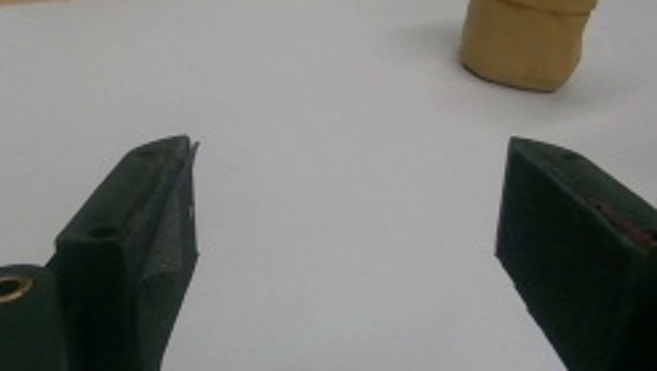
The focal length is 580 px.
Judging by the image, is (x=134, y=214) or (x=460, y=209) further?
(x=460, y=209)

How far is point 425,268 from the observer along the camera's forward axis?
0.264m

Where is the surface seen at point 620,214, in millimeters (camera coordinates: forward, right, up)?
(78, 38, -4)

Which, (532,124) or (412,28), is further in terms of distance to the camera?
(412,28)

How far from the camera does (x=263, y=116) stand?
13.01 inches

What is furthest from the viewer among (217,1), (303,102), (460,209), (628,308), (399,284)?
(217,1)

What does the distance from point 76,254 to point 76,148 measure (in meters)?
0.238

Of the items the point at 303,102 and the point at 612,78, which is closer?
the point at 303,102

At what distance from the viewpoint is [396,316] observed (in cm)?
24.2

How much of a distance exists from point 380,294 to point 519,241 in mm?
154

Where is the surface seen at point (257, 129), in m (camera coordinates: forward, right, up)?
(0.321, -0.040, 0.031)

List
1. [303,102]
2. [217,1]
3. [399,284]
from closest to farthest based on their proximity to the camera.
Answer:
[399,284], [303,102], [217,1]

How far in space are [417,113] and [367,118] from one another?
35mm

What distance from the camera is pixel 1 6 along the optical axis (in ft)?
1.233

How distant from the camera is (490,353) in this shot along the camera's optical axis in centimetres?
23.7

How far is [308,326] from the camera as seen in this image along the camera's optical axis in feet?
0.757

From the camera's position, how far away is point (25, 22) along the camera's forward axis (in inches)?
14.39

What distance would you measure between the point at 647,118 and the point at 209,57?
296 millimetres

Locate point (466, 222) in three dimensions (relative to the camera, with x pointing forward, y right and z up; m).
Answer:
(0.292, 0.067, -0.018)

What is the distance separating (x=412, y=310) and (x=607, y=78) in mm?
289

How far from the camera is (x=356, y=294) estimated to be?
9.70 inches

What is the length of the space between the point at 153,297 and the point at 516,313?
207 millimetres

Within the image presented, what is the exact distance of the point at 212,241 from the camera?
0.255 metres
